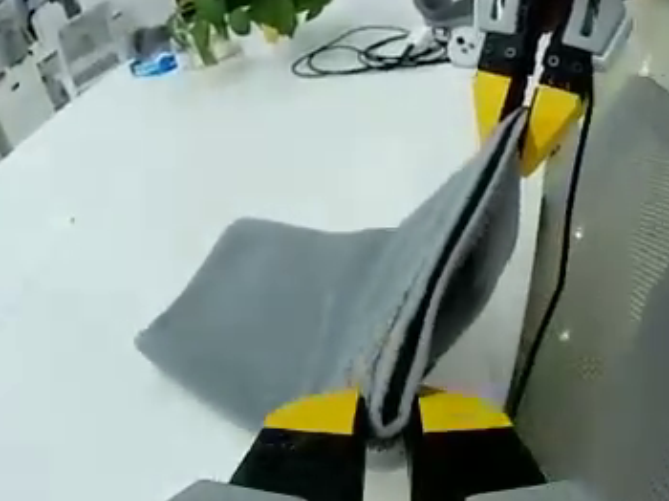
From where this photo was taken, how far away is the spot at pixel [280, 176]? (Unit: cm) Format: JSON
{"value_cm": 48.8}
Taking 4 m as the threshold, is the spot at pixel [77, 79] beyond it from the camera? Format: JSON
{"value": false}
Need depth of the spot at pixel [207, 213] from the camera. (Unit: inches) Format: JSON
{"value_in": 18.5}
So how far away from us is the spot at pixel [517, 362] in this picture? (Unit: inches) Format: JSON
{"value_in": 11.0}
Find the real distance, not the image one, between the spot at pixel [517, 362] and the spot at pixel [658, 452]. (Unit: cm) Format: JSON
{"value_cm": 14.3}
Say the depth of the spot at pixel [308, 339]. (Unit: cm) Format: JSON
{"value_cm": 32.5}
